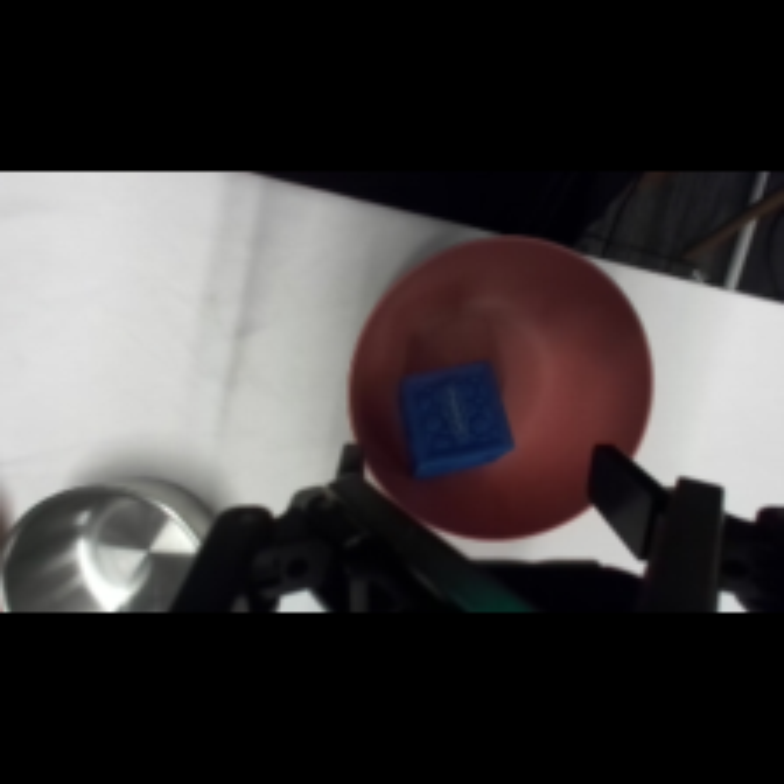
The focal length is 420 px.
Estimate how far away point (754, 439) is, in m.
0.315
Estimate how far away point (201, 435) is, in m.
0.299
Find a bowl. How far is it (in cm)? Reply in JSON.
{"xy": [568, 355], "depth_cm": 28.7}
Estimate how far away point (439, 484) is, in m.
0.279
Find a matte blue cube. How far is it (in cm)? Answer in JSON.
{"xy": [456, 421], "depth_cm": 26.3}
